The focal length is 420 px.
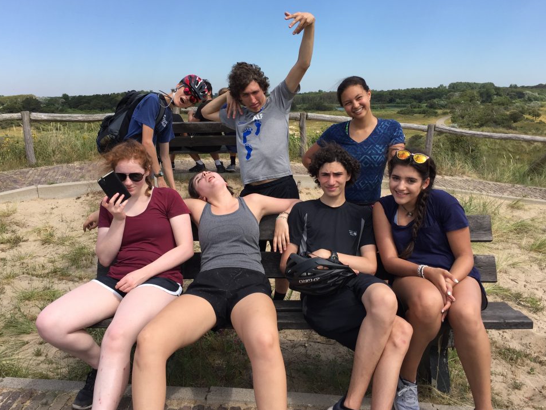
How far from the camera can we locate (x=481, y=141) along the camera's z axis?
15.3 meters

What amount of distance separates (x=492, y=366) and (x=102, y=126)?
3.73m

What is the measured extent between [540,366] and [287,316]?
205cm

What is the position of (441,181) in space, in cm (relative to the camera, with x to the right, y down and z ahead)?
(350, -49, 887)

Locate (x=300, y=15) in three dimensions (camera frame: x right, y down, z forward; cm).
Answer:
(19, -131, 295)

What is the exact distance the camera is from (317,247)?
271 centimetres

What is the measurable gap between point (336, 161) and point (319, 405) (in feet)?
4.80

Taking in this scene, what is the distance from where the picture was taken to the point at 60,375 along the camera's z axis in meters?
2.90

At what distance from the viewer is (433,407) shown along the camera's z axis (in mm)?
2504

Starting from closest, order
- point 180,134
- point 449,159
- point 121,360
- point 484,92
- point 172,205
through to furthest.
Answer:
point 121,360
point 172,205
point 180,134
point 449,159
point 484,92

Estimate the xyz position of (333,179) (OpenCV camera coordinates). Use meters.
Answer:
(0.39, -0.16, 2.72)

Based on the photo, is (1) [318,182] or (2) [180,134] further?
(2) [180,134]

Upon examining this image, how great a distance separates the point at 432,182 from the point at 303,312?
114 cm

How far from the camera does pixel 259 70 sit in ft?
10.2

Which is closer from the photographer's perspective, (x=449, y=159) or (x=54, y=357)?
(x=54, y=357)

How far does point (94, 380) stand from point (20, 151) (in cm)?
788

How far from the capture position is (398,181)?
2609 millimetres

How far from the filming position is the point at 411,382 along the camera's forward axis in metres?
2.48

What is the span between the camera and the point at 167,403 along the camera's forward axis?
247cm

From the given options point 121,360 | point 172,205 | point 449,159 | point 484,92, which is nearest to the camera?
point 121,360

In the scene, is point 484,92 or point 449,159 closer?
point 449,159

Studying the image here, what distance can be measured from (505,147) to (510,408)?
14.7 m

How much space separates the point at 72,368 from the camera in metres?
2.98
